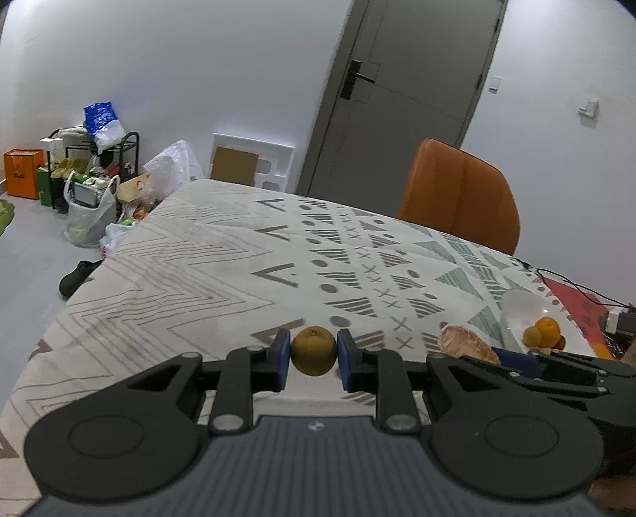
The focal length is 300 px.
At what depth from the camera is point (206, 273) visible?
10.34 inches

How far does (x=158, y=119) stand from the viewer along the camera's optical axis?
4.475ft

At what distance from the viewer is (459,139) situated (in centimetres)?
155.8

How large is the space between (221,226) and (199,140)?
1.417m

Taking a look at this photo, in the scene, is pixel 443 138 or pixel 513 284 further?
pixel 443 138

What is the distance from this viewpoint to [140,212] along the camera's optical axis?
4.559ft

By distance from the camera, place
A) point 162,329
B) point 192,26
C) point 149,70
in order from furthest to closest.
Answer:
point 149,70, point 192,26, point 162,329

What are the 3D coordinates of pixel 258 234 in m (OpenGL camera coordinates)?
(-0.067, 0.037, -0.344)

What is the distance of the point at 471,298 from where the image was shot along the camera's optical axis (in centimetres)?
35.7

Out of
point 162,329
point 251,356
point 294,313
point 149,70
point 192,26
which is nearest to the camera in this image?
point 251,356

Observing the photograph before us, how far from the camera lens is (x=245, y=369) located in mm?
86

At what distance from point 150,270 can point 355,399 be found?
0.207m

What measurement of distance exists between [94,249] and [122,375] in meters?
1.493

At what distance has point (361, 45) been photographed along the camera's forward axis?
123.6cm

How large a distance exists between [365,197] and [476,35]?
4.308 ft

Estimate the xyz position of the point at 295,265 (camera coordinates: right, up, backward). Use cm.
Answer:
(-2.1, 0.1, -31.1)

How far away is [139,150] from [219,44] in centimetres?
77.1

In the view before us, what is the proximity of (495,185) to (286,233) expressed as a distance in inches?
29.94

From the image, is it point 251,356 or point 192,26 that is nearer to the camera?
point 251,356

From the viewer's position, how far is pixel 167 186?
135.8cm

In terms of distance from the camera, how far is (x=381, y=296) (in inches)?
11.93

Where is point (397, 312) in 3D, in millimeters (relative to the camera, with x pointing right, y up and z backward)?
(80, -46, -282)

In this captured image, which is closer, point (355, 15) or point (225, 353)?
point (225, 353)
